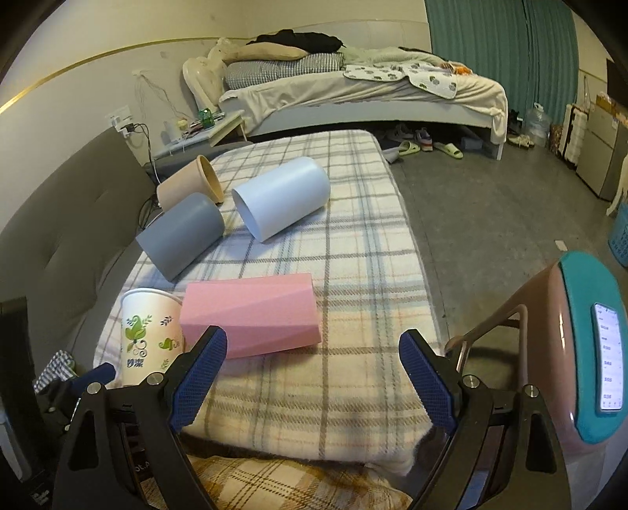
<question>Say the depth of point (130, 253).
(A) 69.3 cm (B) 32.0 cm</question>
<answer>A</answer>
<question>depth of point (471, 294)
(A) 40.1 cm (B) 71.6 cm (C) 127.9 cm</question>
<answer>B</answer>
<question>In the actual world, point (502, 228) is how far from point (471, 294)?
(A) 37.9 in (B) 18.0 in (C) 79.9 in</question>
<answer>B</answer>
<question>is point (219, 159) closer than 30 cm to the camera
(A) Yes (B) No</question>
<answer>B</answer>
